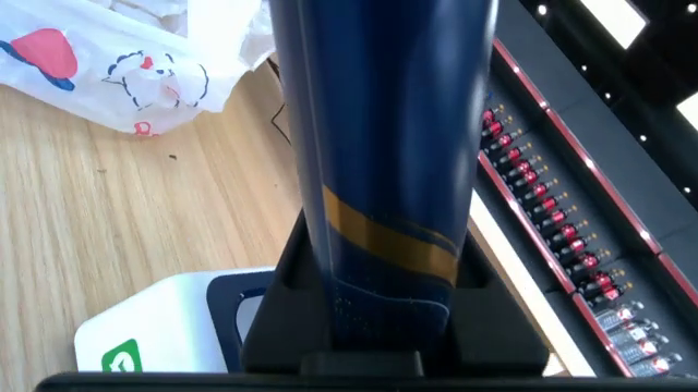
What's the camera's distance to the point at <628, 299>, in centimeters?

150.7 centimeters.

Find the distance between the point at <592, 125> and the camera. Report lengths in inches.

66.7 inches.

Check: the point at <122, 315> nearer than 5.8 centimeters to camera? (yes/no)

No.

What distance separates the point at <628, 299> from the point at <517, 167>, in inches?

28.6 inches.

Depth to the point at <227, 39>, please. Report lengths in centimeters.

27.0 centimeters.

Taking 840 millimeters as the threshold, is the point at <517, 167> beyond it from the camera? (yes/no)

Yes.

